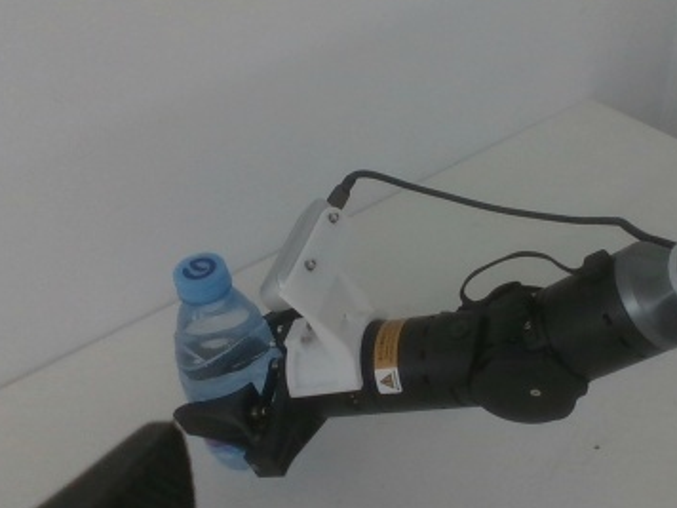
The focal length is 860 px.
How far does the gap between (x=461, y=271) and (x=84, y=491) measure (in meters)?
0.650

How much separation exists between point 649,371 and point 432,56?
13.46 inches

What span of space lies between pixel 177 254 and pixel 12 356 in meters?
0.145

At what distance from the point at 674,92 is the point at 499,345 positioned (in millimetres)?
735

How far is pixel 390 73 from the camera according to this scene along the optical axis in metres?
0.760

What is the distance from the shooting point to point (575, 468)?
22.34 inches

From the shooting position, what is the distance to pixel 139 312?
29.39 inches

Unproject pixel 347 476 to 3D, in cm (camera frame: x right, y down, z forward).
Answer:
(0.6, 15.3, 59.3)

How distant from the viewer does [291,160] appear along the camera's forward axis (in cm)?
74.8

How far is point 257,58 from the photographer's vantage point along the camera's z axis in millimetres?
678

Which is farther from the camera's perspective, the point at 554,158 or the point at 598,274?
the point at 554,158

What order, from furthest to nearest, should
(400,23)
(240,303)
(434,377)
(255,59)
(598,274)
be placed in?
(400,23) → (255,59) → (240,303) → (434,377) → (598,274)

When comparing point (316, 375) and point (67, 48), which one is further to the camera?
point (67, 48)

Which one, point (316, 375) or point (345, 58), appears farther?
point (345, 58)

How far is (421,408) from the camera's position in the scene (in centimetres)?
49.6

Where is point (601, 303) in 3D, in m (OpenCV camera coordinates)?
(0.127, 0.024, 0.405)

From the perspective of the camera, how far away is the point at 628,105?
98.8 centimetres

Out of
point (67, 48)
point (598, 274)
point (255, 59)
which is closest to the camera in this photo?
point (598, 274)

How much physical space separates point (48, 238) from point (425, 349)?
0.325 metres

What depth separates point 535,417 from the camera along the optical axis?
17.99 inches

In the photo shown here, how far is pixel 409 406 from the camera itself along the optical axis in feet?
1.628

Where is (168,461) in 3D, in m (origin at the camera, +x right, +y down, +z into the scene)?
(-0.021, 0.025, 0.109)

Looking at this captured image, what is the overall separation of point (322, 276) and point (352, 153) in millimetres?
307
